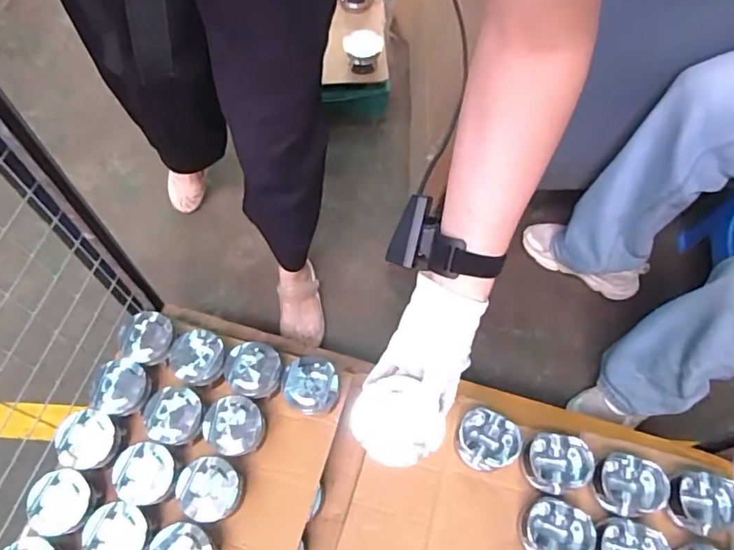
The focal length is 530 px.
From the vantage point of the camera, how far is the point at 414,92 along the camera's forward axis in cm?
147.7

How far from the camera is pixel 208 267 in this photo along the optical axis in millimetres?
1218

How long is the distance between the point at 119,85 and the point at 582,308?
99.4 centimetres

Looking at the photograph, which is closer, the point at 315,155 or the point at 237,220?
the point at 315,155

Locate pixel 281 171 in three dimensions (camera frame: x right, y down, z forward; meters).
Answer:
(-0.122, -0.144, 0.753)

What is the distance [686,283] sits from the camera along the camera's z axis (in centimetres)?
118.4

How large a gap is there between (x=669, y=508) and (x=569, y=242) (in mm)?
560

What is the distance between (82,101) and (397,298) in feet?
3.37

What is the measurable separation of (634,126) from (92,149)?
126.1cm

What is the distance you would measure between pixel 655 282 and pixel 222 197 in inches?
40.61

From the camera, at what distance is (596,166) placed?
985 millimetres

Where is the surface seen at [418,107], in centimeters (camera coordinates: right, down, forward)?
(13.0, -43.5, 144.1)

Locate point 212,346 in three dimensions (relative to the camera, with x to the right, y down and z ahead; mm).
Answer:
(-239, 111, 793)

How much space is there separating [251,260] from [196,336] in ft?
1.42

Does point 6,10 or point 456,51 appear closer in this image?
point 456,51

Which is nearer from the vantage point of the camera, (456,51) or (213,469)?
(213,469)

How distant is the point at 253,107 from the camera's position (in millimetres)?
613

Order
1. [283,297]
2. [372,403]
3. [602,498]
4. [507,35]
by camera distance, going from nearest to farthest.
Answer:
1. [507,35]
2. [372,403]
3. [602,498]
4. [283,297]

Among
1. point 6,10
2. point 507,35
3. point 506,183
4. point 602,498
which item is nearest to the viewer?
point 507,35

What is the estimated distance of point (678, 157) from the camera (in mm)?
871

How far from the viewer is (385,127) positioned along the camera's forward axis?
4.939 ft

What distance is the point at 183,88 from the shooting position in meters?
0.81

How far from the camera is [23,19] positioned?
1.68 m
